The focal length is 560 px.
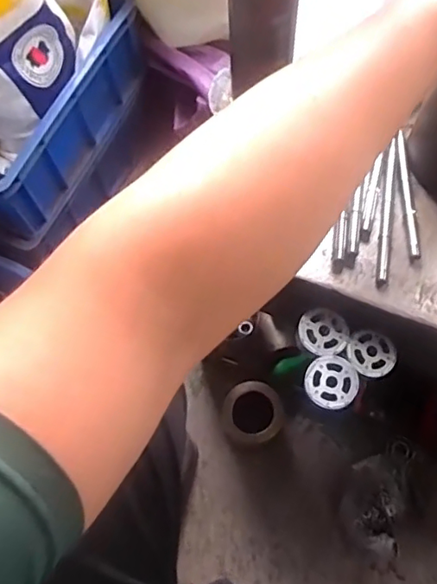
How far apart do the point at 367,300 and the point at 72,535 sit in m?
0.37

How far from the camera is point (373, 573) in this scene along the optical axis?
81.9 centimetres

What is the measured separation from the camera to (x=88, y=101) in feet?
2.97

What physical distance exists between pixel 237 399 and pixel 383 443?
260 millimetres

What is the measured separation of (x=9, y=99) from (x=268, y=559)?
78.9 cm

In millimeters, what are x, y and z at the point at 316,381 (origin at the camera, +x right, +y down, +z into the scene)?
(97, 89, 550)

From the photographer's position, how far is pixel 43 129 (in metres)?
0.83

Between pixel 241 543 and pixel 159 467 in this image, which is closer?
pixel 159 467

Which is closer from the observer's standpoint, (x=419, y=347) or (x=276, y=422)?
(x=276, y=422)

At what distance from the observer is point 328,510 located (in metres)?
0.86

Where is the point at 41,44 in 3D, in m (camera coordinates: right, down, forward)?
(-0.260, -0.367, 0.870)

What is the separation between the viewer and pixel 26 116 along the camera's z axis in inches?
35.13

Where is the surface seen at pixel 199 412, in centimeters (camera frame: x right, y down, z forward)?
(-3.1, 20.0, 94.0)

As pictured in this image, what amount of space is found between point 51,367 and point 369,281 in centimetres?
38.2

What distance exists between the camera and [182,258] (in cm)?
25.0

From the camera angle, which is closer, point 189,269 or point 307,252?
point 189,269

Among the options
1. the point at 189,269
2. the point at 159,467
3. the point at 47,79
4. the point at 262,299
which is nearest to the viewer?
the point at 189,269

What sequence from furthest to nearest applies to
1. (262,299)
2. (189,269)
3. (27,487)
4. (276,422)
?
1. (276,422)
2. (262,299)
3. (189,269)
4. (27,487)

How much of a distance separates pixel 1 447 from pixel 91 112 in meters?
0.80

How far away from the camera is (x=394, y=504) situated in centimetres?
84.2

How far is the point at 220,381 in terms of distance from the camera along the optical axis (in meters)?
0.95

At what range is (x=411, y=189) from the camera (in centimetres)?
57.2

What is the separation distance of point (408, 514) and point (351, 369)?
1.363 ft
